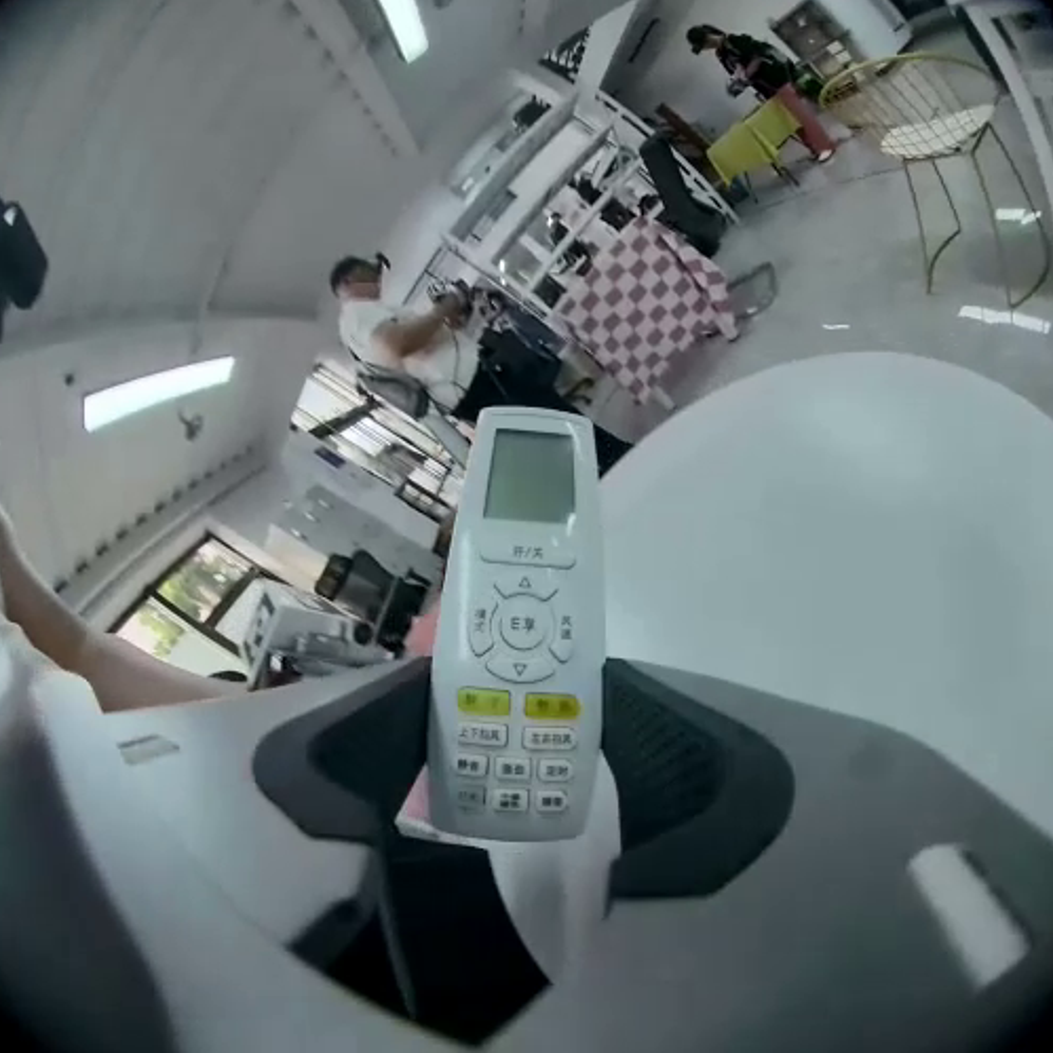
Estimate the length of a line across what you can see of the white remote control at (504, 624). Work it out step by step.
Real span ≈ 5.1 cm
Endpoints: (438, 623), (605, 627)
Apparent span = √((605 - 438)² + (627 - 623)²) = 167 px
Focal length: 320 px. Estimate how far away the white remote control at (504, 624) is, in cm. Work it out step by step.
Depth = focal length · real span / apparent span = 320 · 5.1 / 167 = 9.8 cm
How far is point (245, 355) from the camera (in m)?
2.123
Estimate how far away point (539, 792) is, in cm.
7.1
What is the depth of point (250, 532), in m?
2.662
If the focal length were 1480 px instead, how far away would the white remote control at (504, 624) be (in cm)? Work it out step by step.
Depth = focal length · real span / apparent span = 1480 · 5.1 / 167 = 45.2 cm
